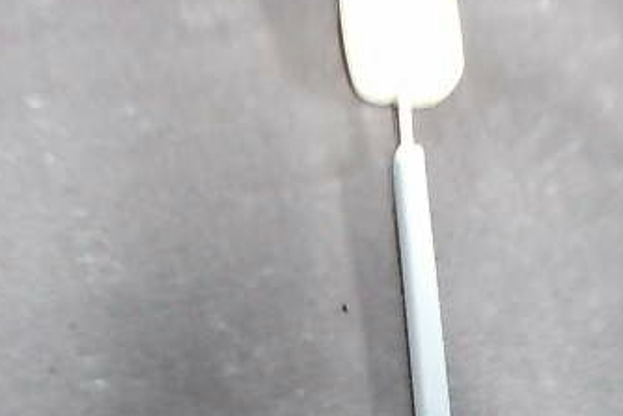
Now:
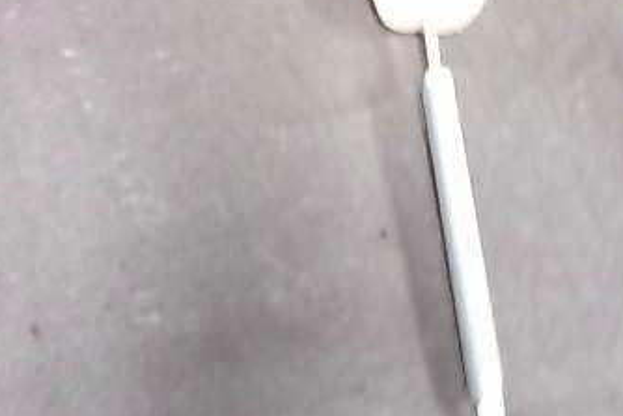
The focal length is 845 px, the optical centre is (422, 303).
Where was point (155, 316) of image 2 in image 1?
[102, 382]
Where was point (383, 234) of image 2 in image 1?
[344, 308]
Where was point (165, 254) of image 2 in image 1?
[117, 318]
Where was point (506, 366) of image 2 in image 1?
out of view
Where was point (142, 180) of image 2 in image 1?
[100, 239]
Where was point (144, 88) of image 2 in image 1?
[109, 144]
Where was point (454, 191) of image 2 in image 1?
[418, 270]
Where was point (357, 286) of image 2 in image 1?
[313, 361]
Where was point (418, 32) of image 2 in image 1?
[392, 105]
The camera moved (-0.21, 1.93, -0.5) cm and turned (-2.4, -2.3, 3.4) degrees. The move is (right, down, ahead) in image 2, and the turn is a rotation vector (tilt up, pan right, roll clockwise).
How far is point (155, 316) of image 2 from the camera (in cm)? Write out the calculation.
Same point in image 1: (102, 382)
Lens distortion: small
Corrected for the turn = (102, 382) rotated by (2.4, 2.3, -3.4) degrees = (145, 363)
Parallax in y = 363 - 316 = 47 px
Pixels from centre = 363 - 303 = 60 px
Depth = (focal length · move down - pixels from centre · move ahead) / parallax = (845 · 1.93 - 60 · (-0.5)) / 47 = (1630.85 - (-30)) / 47 = 1660.85 / 47 = 35.3 cm
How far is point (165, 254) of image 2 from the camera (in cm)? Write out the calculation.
Same point in image 1: (117, 318)
Lens distortion: small
Corrected for the turn = (117, 318) rotated by (2.4, 2.3, -3.4) degrees = (155, 299)
Parallax in y = 299 - 254 = 45 px
Pixels from centre = 299 - 303 = -4 px
Depth = (focal length · move down - pixels from centre · move ahead) / parallax = (845 · 1.93 - (-4) · (-0.5)) / 45 = (1630.85 - 2) / 45 = 1628.85 / 45 = 36.2 cm
